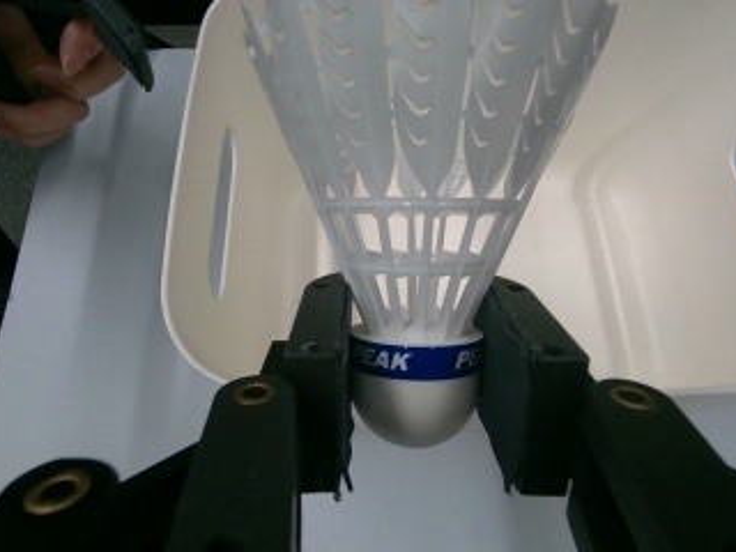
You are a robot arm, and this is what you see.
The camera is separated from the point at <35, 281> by 0.312 metres.
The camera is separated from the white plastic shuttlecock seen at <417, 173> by 0.072 metres.
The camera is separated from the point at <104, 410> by 0.285 metres.
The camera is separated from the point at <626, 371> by 0.294 metres.
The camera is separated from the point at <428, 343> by 0.084 metres.
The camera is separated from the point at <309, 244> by 0.320 metres.
